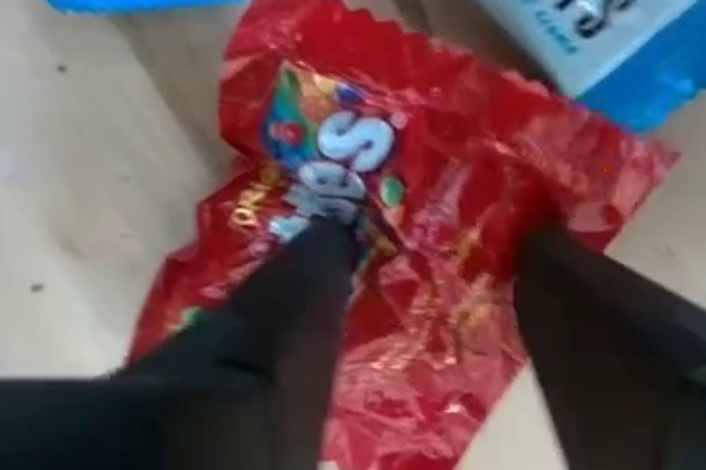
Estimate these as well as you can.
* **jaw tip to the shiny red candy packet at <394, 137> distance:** 2.6 centimetres
